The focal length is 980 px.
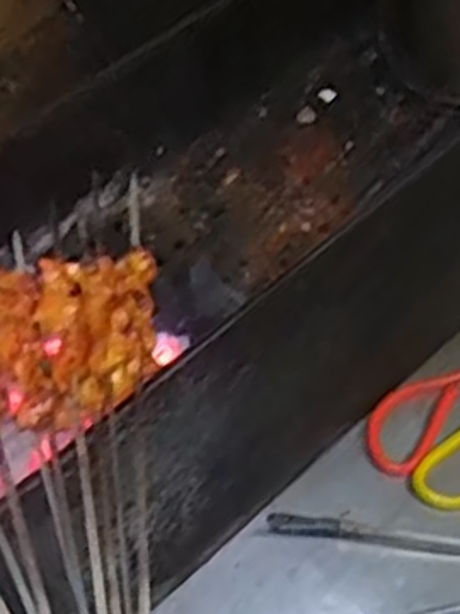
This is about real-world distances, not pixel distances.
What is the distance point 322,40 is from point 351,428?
29.8cm

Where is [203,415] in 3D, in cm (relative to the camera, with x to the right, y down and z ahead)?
(-1.5, 6.0, 54.7)

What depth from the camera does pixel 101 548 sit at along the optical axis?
44.6 centimetres

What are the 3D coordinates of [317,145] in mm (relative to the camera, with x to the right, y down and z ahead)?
(63, -114, 718)

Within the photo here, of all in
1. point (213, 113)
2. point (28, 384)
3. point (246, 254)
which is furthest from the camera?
point (213, 113)

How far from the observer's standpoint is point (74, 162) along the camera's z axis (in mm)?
657

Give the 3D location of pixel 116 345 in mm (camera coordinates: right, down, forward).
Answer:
(-54, 19, 479)

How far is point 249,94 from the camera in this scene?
755 millimetres

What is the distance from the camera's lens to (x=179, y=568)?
25.63 inches

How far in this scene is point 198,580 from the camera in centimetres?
70.0

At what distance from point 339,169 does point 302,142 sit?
0.129ft

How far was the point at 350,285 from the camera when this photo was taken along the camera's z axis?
0.642 m

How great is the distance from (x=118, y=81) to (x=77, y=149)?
54mm

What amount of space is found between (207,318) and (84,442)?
0.568 ft

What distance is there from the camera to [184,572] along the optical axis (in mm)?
667

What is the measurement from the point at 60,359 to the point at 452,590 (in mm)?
360

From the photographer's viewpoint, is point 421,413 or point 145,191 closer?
point 145,191

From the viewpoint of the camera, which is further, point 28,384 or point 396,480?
point 396,480

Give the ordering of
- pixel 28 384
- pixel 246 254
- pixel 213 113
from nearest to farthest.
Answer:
pixel 28 384 → pixel 246 254 → pixel 213 113

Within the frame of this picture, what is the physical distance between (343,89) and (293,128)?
53 mm

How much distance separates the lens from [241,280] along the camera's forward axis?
656 mm

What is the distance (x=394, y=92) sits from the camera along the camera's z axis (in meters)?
0.735
